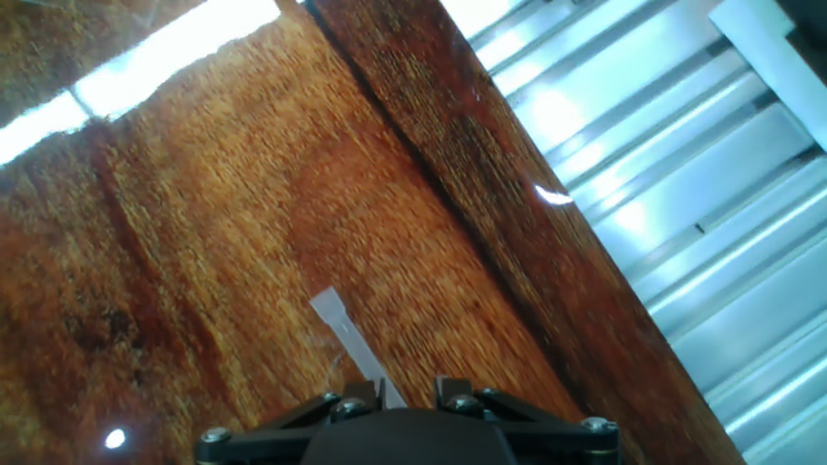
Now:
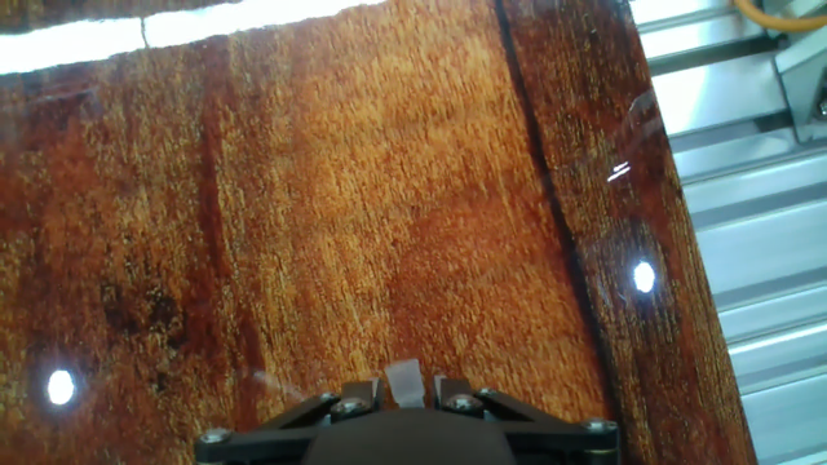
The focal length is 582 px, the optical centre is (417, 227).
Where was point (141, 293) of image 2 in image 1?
[98, 316]
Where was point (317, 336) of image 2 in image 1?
[246, 300]
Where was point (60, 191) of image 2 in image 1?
[4, 260]
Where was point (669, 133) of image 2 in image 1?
[469, 36]
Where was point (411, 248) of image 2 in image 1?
[295, 204]
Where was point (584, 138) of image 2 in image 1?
[401, 66]
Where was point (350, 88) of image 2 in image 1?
[199, 93]
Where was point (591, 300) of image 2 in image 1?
[448, 192]
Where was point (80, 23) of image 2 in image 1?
out of view
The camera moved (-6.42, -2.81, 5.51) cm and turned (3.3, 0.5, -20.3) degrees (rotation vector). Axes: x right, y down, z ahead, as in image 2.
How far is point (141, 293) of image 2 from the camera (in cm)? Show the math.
Match in image 1: (98, 316)
Lens distortion: small
Corrected for the turn = (98, 316) rotated by (-3.3, -0.5, 20.3) degrees = (73, 232)
Shift in x = 73 - 141 = -68 px
Pixels from centre = 73 - 417 = -344 px
Depth = (focal length × move right - pixels from centre × move ahead) / shift = (582 × (-6.42) - (-344) × 5.51) / (-68) = (-3736.44 - (-1895.44)) / (-68) = -1841 / (-68) = 27.1 cm
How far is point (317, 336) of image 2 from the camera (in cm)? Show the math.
Match in image 1: (246, 300)
Lens distortion: small
Corrected for the turn = (246, 300) rotated by (-3.3, -0.5, 20.3) degrees = (219, 268)
Shift in x = 219 - 317 = -98 px
Pixels from centre = 219 - 417 = -198 px
Depth = (focal length × move right - pixels from centre × move ahead) / shift = (582 × (-6.42) - (-198) × 5.51) / (-98) = (-3736.44 - (-1090.98)) / (-98) = -2645.46 / (-98) = 27.0 cm
